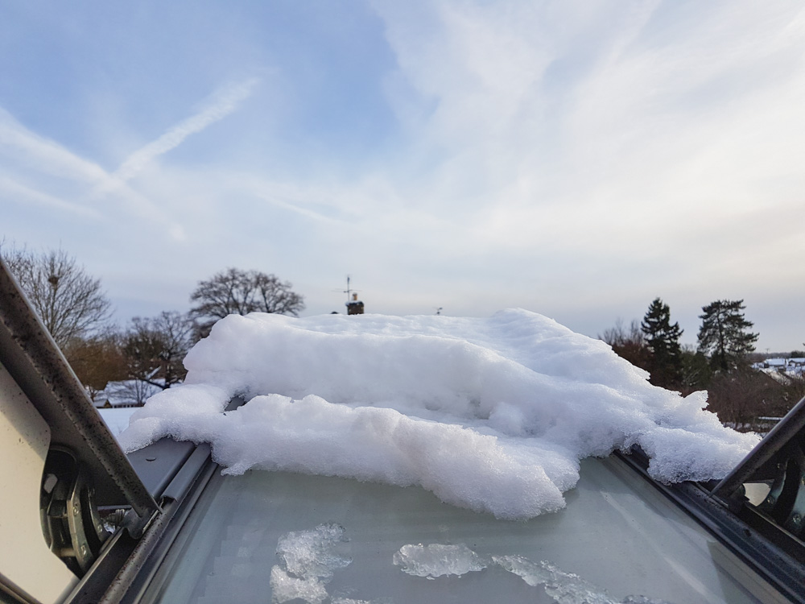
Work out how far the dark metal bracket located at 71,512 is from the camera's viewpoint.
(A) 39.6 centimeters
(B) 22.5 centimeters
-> (A) 39.6 centimeters
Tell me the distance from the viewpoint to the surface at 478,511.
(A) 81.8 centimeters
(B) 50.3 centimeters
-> (B) 50.3 centimeters
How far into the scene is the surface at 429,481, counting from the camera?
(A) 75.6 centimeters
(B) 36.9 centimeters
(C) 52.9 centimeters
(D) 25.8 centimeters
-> (C) 52.9 centimeters
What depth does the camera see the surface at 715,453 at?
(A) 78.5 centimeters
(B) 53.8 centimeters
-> (B) 53.8 centimeters
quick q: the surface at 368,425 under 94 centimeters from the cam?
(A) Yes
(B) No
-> (A) Yes
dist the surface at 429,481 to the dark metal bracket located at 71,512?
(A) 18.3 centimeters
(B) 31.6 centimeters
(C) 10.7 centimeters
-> (B) 31.6 centimeters
